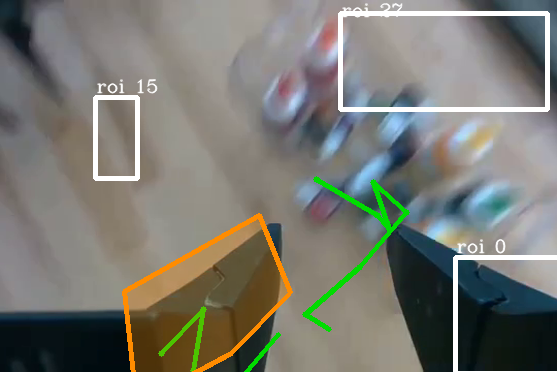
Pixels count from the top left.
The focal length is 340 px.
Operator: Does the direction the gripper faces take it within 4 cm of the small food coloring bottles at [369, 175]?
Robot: Nope.
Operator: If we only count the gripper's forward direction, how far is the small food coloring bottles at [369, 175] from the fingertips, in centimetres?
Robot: 24.4
